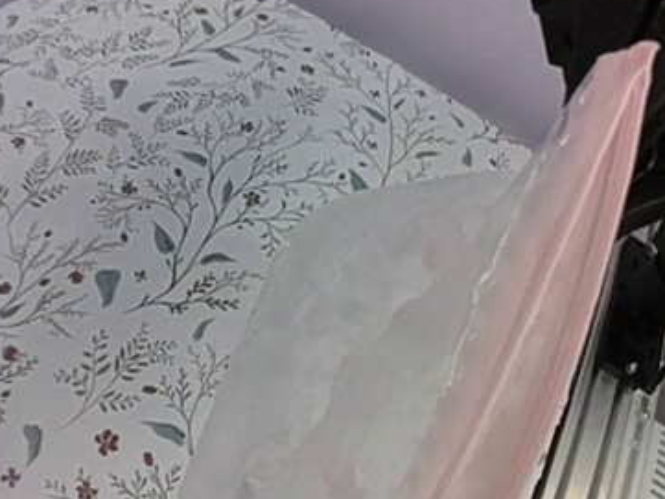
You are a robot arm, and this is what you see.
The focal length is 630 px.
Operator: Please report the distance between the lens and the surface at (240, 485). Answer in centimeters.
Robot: 38.7 cm
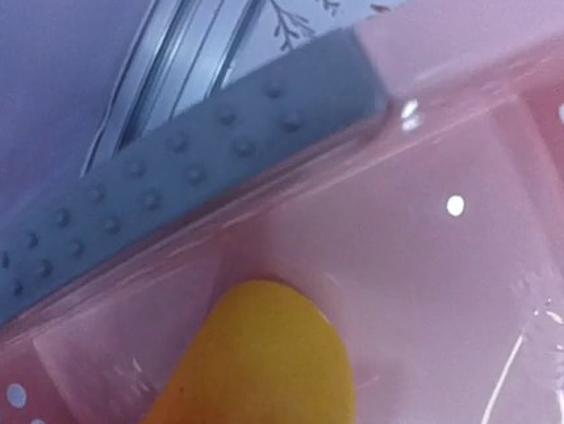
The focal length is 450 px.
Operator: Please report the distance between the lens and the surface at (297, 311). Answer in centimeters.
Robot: 11.2 cm
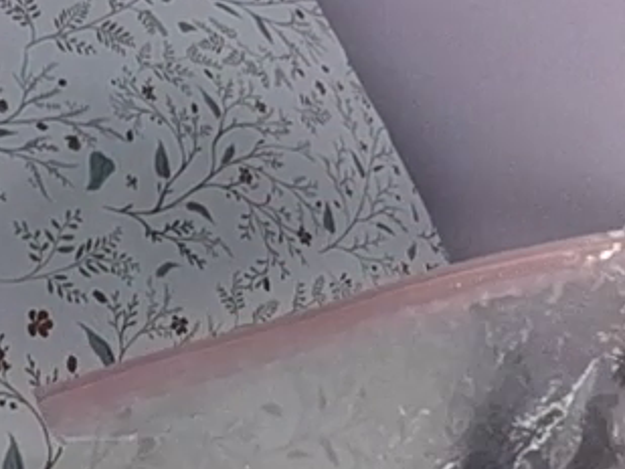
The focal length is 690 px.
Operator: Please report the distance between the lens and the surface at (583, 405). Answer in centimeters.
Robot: 24.8 cm
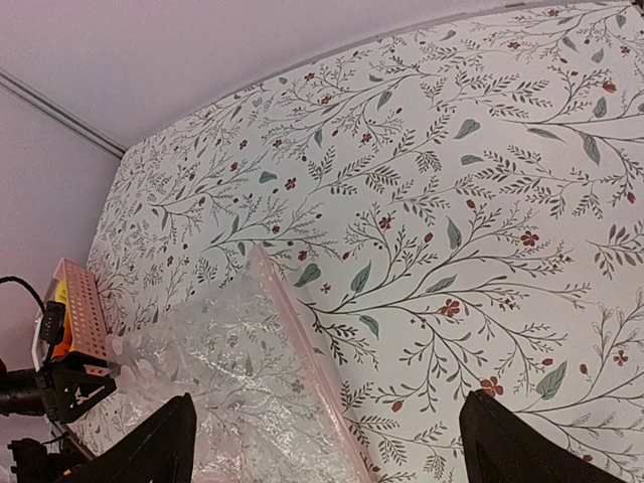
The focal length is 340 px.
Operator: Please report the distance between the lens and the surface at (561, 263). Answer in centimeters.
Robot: 23.2 cm
